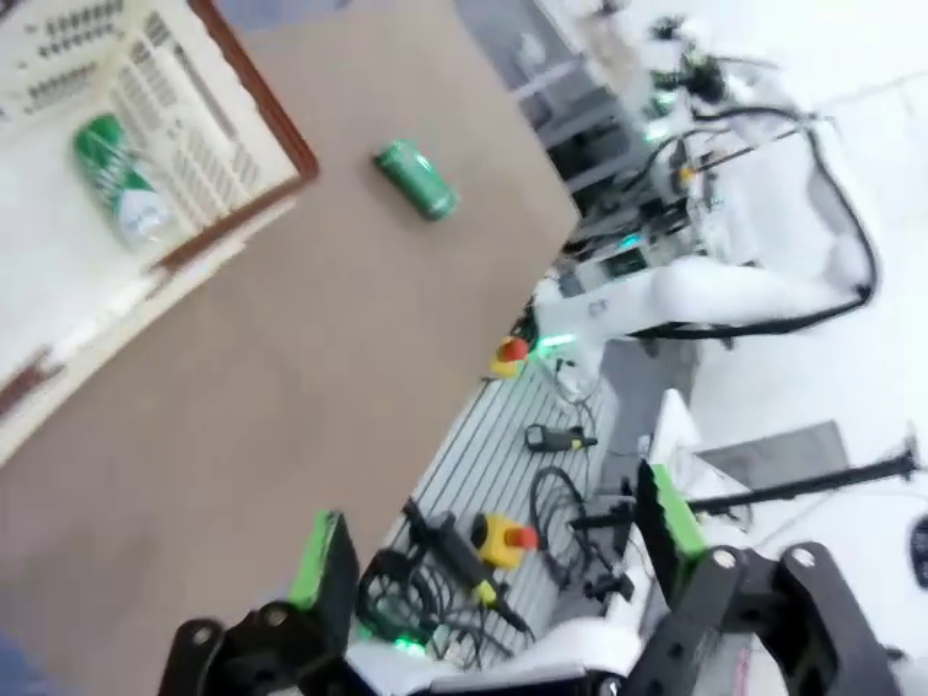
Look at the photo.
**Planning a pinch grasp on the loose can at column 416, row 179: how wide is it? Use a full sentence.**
The physical width of the loose can at column 416, row 179 comes out to 0.057 meters.

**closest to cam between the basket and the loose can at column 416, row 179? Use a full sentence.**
The nearer to the camera, of the basket and the loose can at column 416, row 179, is the basket.

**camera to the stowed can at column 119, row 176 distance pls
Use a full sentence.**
From the viewpoint of this photo, the stowed can at column 119, row 176 is 0.374 meters away.

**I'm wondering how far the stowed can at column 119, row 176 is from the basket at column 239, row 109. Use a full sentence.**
The straight-line distance between the basket and the stowed can at column 119, row 176 is 0.153 meters.

